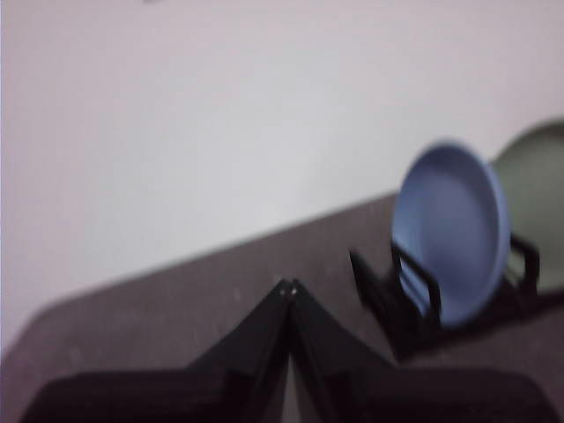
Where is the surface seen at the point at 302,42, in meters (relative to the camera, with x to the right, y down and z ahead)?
(0.025, -0.307, 0.726)

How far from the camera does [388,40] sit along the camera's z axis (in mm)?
755

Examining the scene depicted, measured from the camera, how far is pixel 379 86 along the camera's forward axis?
77.5cm

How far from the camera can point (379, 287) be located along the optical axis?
412mm

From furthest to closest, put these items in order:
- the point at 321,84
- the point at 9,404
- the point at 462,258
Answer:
the point at 321,84
the point at 9,404
the point at 462,258

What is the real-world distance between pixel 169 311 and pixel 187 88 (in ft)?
1.253

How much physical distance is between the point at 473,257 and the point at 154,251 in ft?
1.877

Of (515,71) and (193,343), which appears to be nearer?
(193,343)

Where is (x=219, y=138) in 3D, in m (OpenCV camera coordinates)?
(-0.128, -0.136, 0.738)

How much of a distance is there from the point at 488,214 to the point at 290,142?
0.454 m

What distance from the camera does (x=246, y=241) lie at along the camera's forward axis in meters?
0.785

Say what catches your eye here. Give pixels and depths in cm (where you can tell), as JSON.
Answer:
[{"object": "blue plate", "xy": [448, 231], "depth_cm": 44.6}, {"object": "rack", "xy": [397, 300]}]

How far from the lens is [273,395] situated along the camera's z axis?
0.323 feet

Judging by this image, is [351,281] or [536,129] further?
[351,281]

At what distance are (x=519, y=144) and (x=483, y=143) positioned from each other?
0.396 m

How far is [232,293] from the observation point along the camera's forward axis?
62.1cm

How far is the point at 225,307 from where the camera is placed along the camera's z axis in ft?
1.942

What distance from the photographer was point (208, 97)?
71.8 cm
